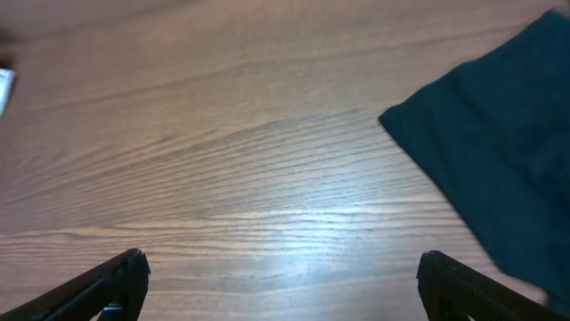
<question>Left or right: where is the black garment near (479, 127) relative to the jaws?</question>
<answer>Pretty sure it's right.</answer>
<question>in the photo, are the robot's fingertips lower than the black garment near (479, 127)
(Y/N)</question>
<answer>Y.</answer>
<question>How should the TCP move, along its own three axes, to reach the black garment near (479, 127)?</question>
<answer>You'd move 22.3 cm right, 3.2 cm down and 24.2 cm forward.</answer>
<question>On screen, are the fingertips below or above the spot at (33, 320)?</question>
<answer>In the frame, the fingertips are above the spot at (33, 320).</answer>
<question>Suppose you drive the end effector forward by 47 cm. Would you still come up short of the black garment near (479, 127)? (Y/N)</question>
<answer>N</answer>
